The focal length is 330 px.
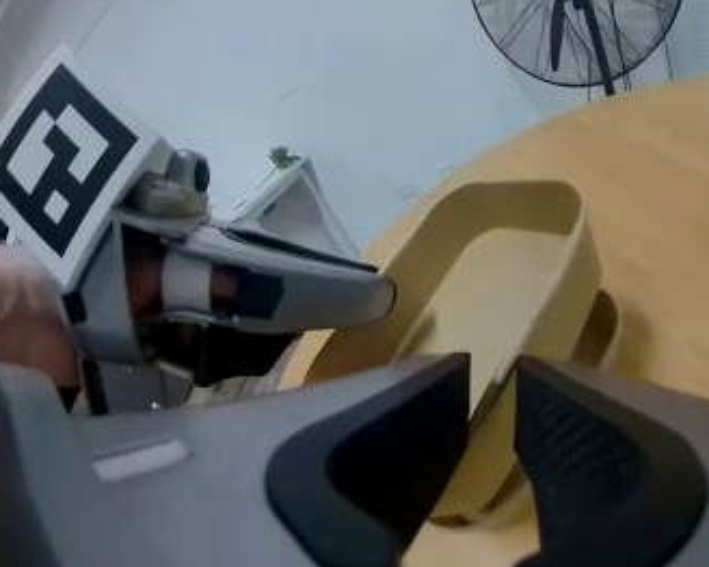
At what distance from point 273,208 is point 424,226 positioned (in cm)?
157.8

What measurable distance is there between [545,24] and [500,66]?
14.93 inches

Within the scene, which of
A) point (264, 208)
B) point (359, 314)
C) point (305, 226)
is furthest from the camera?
point (305, 226)

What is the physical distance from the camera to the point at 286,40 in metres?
1.30

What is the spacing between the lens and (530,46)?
0.78 meters

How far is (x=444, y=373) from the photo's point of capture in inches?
3.98

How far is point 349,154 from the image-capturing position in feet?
5.18

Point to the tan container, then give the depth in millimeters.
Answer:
(489,269), 183 millimeters

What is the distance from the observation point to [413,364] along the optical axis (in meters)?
0.11

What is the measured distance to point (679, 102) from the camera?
275 millimetres

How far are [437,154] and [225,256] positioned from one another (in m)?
1.48

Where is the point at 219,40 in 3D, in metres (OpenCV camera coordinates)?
(-0.760, -1.096, 1.411)

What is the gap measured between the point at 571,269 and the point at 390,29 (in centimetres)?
144.2

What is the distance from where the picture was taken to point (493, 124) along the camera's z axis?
1241 mm

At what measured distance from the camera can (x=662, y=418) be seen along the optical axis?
0.05 m

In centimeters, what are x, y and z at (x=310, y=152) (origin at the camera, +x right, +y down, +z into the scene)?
(-24.9, -63.3, 163.6)

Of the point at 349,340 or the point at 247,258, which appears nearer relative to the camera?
the point at 247,258

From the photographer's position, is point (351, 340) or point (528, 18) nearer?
point (351, 340)
